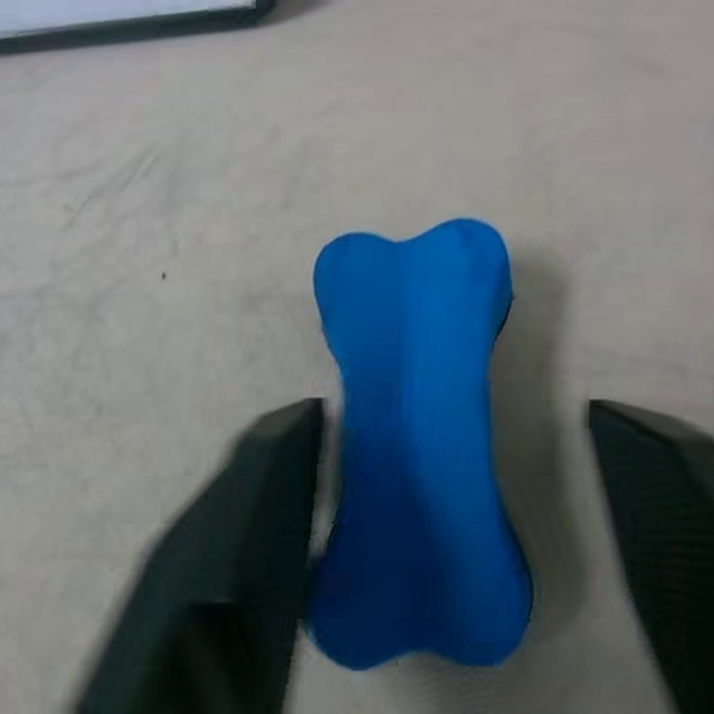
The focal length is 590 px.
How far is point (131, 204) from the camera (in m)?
0.142
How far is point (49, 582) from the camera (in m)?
0.110
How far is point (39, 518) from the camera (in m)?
0.115
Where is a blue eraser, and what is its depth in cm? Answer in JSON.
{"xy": [423, 565], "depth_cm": 8.9}
